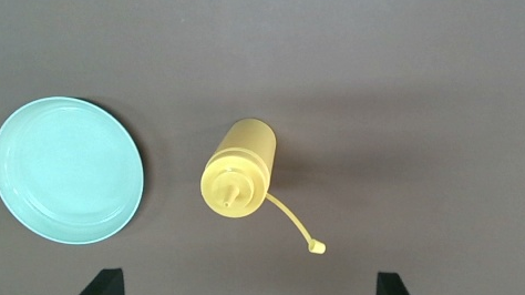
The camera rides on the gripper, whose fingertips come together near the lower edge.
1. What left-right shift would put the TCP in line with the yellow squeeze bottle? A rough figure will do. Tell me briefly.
Best guess: 3 cm to the left.
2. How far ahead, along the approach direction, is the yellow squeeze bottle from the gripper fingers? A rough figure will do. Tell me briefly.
23 cm in the pointing direction.
